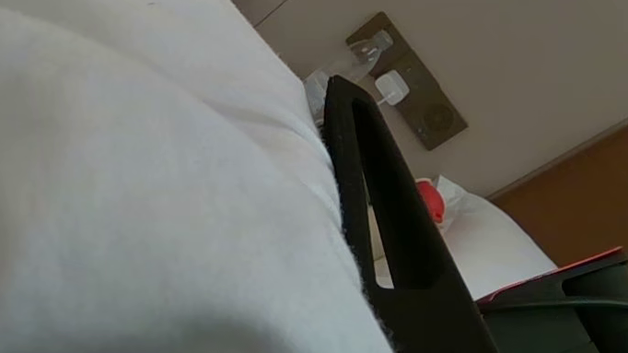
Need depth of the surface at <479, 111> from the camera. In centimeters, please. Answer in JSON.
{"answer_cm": 111.1}
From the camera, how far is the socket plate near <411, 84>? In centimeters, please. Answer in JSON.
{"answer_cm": 113.9}
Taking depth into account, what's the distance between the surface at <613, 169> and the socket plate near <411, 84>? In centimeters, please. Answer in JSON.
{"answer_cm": 36.4}
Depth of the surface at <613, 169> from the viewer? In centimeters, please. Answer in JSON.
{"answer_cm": 102.7}
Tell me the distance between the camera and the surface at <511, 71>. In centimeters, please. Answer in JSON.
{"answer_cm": 106.9}
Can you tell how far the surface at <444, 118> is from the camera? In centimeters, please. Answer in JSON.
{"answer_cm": 113.5}
